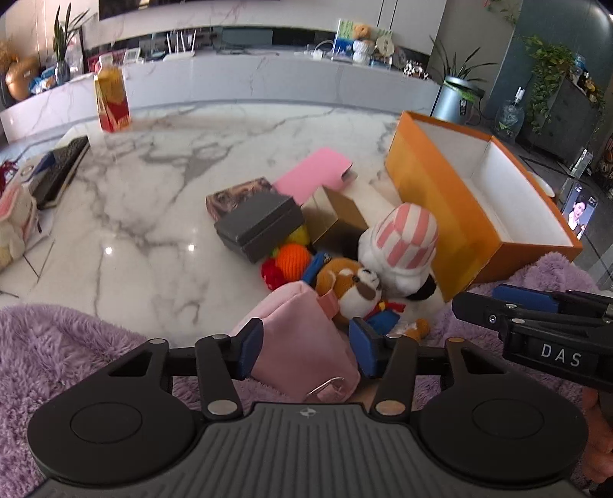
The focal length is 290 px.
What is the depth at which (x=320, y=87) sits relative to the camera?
1.63 m

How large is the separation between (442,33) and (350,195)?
220.1 cm

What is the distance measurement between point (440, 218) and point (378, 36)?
75.96 inches

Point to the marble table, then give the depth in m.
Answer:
(145, 214), 0.346 m

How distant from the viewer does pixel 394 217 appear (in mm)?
245

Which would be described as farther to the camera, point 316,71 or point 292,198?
point 316,71

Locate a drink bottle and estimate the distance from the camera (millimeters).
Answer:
[110, 99], 431 millimeters

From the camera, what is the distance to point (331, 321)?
0.23 meters

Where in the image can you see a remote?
(61, 168)

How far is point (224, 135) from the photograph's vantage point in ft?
1.65

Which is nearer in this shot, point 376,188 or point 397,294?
point 397,294

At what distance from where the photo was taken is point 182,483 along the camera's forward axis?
0.114ft

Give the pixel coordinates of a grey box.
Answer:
(256, 224)

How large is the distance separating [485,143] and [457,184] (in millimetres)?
291

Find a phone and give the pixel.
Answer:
(578, 211)

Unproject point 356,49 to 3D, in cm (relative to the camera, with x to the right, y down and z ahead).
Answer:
(33.7, -139.3, 154.6)

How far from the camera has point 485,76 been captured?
5.815ft

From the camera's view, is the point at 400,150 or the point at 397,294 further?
the point at 400,150

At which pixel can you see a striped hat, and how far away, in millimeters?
[402,241], 237 millimeters

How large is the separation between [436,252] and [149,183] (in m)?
0.43

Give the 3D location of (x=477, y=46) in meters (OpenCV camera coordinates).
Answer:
(1.407, -1.725, 1.550)

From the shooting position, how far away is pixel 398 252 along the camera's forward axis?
0.24 metres

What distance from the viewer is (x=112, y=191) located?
36.8 centimetres
